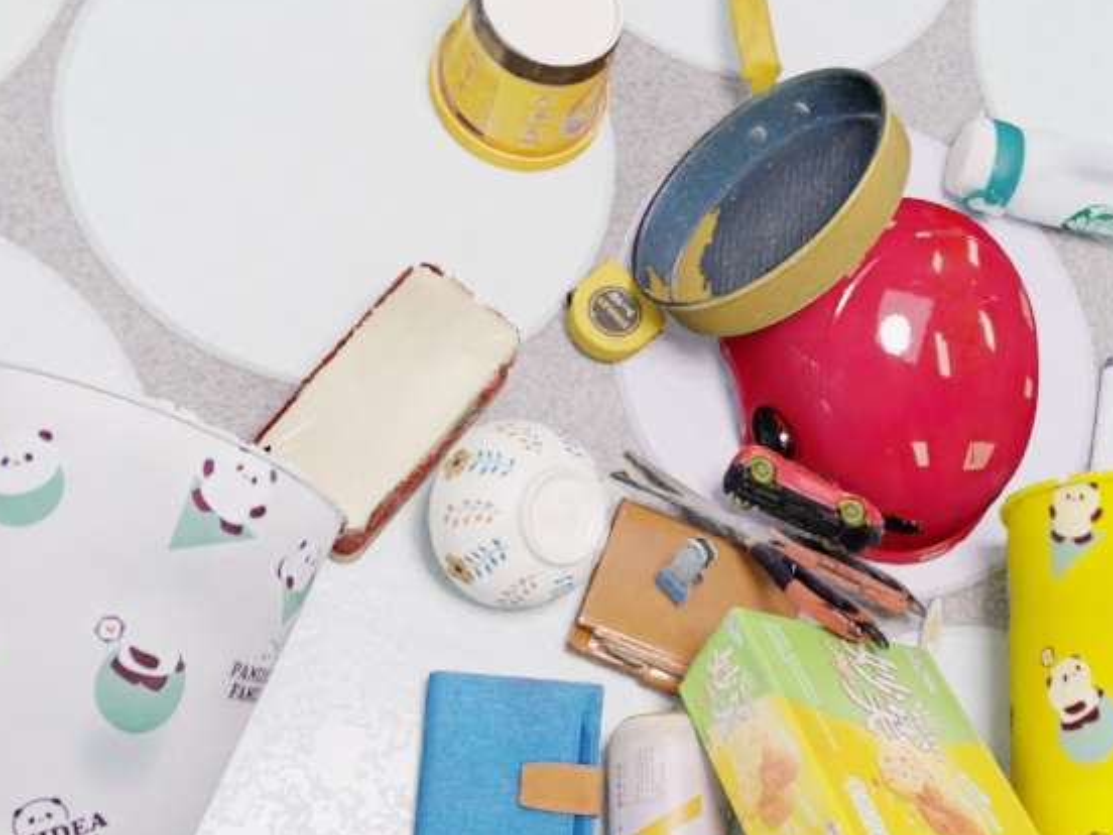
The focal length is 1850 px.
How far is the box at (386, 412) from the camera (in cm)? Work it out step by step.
Endpoints: (519, 333), (333, 548)
Real size ≈ 16.8 cm
Size in pixels = sqrt((519 - 333)^2 + (548 - 333)^2) = 284 px
Depth = focal length * real size / size in pixels = 1850 * 16.8 / 284 = 109.4 cm
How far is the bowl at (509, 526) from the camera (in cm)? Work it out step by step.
Endpoints: (517, 419), (517, 610)
Real size ≈ 11.3 cm
Size in pixels = 610 - 419 = 191 px
Depth = focal length * real size / size in pixels = 1850 * 11.3 / 191 = 109.5 cm
